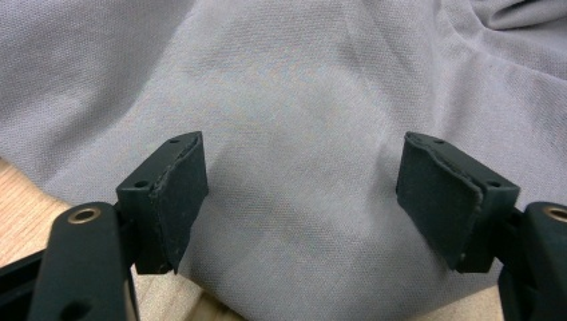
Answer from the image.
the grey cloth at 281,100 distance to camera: 15.7 centimeters.
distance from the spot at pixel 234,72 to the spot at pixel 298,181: 7.6 centimeters.
